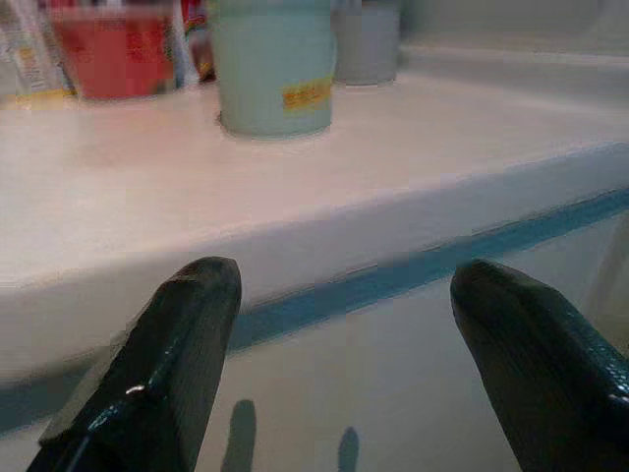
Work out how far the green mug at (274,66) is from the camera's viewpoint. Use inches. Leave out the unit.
9.5

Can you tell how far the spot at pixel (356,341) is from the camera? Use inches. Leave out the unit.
9.2

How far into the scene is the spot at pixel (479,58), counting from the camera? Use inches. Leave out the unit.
15.7

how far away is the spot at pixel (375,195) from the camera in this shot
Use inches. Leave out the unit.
7.0

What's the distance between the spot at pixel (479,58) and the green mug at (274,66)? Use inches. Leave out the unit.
10.2

